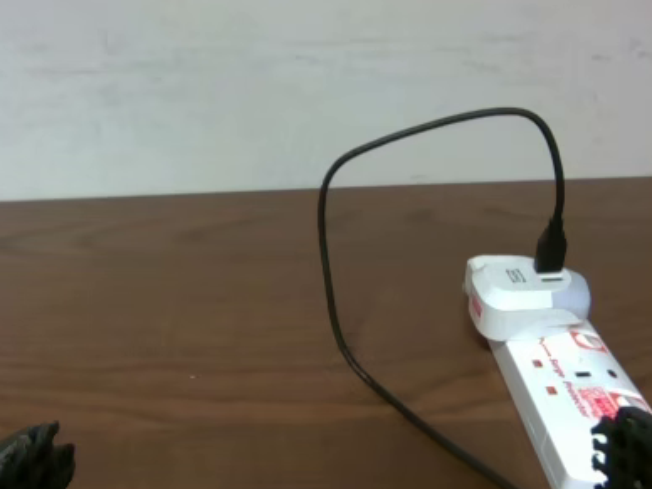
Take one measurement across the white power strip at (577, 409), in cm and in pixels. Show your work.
Actual size ~ 6.3 cm
Edge pixels: (528, 431), (635, 385)
Size in pixels = sqrt((635 - 528)**2 + (431 - 385)**2) = 116 px
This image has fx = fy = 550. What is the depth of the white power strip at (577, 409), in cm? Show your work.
Distance = focal length * actual size / size in pixels = 550 * 6.3 / 116 = 29.9 cm
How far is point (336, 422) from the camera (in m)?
0.316
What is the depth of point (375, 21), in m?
0.525
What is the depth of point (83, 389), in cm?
35.3
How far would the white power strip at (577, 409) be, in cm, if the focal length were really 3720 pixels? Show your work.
Distance = focal length * actual size / size in pixels = 3720 * 6.3 / 116 = 202.0 cm
